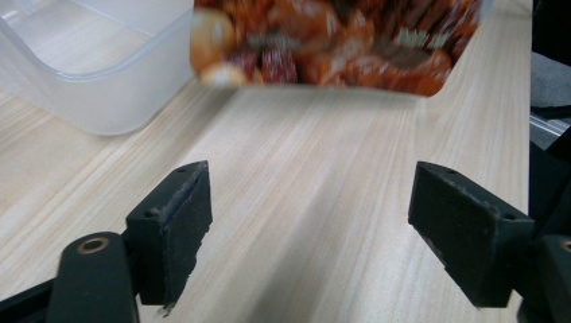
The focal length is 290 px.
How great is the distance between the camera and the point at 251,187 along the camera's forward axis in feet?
0.516

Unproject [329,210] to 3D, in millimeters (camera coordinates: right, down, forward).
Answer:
(23, 26, 157)

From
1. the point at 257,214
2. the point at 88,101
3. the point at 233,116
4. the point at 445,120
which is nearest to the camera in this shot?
the point at 88,101

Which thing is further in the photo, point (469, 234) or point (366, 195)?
point (366, 195)

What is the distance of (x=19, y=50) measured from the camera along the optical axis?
99 millimetres

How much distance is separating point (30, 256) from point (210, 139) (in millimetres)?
97

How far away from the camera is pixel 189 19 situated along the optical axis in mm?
144

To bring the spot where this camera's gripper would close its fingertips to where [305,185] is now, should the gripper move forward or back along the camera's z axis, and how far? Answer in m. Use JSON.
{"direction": "forward", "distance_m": 0.049}

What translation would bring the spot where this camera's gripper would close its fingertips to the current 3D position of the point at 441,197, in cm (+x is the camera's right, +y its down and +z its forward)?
(3.5, 0.3, -3.0)

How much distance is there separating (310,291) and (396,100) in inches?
5.73

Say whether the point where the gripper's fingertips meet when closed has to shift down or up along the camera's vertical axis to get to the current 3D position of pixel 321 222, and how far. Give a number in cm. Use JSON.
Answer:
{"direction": "down", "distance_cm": 2.4}

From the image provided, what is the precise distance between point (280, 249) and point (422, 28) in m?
0.140

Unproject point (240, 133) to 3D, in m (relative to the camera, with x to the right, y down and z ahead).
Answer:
(-0.027, -0.017, 0.175)

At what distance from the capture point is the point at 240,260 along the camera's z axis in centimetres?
13.7

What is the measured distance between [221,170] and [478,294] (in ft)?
0.409

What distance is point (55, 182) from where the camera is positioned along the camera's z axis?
0.471 feet

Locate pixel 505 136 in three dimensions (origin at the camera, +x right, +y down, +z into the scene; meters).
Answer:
(0.156, -0.018, 0.206)

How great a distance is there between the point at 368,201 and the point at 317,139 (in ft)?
0.158

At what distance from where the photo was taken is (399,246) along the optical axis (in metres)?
0.152

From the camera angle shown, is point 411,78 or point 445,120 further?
point 445,120

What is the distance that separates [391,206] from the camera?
0.536 ft

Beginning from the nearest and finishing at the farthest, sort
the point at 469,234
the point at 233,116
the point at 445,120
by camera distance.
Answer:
the point at 469,234, the point at 233,116, the point at 445,120

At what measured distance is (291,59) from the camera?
0.519 ft

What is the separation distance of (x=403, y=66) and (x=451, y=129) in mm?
63

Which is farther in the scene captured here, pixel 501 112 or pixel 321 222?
pixel 501 112

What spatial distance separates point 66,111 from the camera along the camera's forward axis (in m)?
0.138

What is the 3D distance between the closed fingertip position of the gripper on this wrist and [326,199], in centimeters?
5.0
